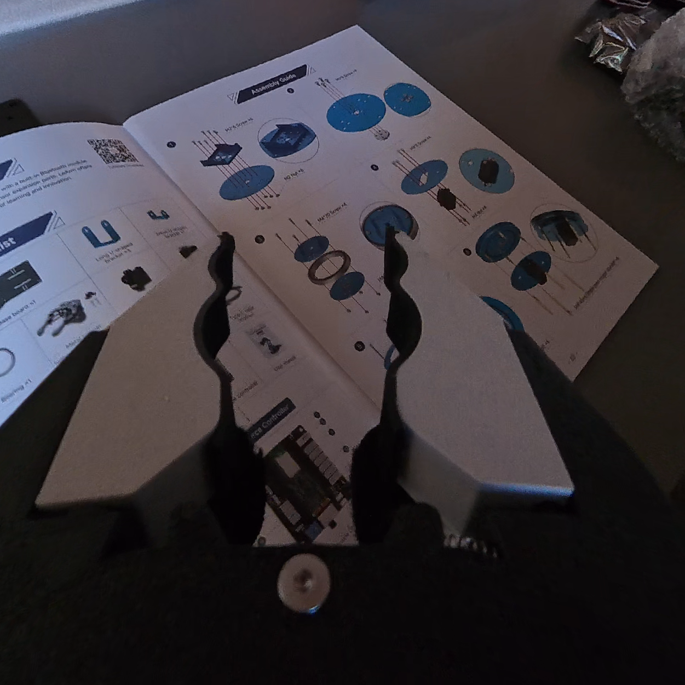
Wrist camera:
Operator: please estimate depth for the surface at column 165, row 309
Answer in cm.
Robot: 9.5 centimetres
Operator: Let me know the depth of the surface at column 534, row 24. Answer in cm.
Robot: 38.0 centimetres
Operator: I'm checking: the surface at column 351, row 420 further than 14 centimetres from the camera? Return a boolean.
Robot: true
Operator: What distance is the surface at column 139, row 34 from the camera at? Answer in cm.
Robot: 27.4 centimetres
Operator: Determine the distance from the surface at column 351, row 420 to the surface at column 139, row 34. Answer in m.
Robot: 0.299 metres
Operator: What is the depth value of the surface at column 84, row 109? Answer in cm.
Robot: 24.3 centimetres
